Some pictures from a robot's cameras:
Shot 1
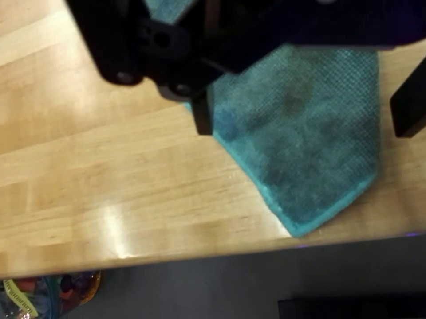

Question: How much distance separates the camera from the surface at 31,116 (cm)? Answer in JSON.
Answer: {"estimate_cm": 26.6}

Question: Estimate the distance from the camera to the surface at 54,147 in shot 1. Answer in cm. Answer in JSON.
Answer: {"estimate_cm": 25.4}

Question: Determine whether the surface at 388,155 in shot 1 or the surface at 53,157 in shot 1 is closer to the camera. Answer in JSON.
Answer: {"estimate": "surface at 388,155 in shot 1"}

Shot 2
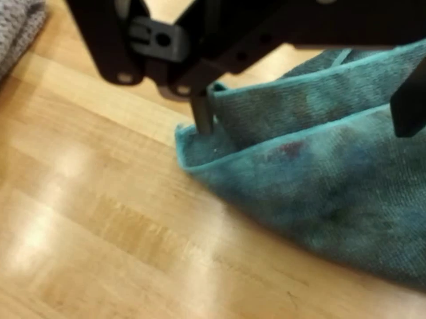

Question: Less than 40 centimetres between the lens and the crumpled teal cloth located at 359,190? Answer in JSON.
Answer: {"estimate": true}

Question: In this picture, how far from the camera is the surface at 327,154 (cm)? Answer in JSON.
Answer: {"estimate_cm": 17.5}

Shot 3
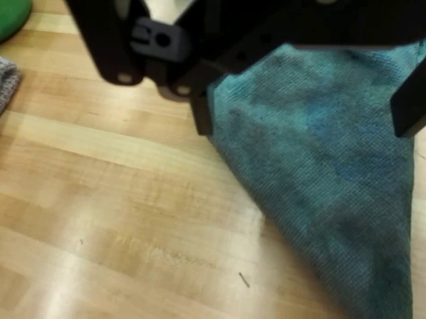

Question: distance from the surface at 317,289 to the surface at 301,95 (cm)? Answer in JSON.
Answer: {"estimate_cm": 11.3}

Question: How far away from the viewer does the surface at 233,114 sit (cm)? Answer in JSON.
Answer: {"estimate_cm": 19.7}

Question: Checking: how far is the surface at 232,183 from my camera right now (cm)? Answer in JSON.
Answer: {"estimate_cm": 21.0}

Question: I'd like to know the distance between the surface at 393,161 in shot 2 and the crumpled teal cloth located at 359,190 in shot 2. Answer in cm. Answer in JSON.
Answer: {"estimate_cm": 2.4}

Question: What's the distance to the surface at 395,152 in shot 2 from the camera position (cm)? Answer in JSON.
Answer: {"estimate_cm": 17.1}

